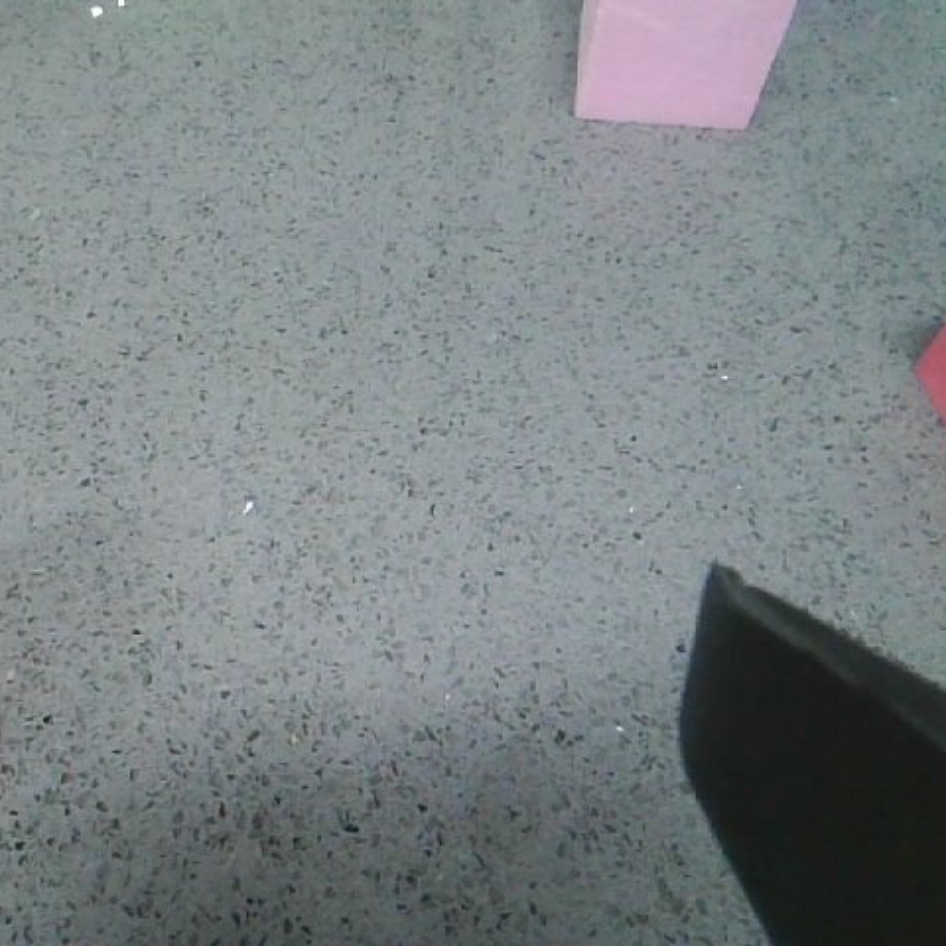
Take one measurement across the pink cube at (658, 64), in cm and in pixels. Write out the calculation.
True size ≈ 6.3 cm
Opposite edges: (580, 64), (769, 64)
Size in the image = 769 - 580 = 189 px
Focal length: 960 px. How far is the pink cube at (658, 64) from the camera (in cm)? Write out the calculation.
Depth = focal length · true size / size in the image = 960 · 6.3 / 189 = 32.0 cm
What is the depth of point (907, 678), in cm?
7.6
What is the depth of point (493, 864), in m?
0.229
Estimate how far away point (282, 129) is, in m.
0.371
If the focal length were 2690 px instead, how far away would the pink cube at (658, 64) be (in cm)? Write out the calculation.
Depth = focal length · true size / size in the image = 2690 · 6.3 / 189 = 89.7 cm
